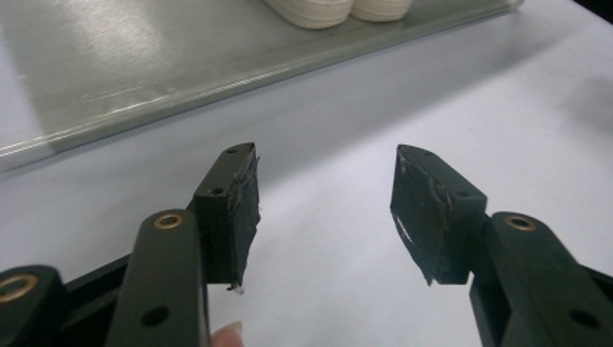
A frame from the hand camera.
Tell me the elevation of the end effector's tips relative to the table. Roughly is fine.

5cm

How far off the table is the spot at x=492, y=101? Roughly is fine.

0cm

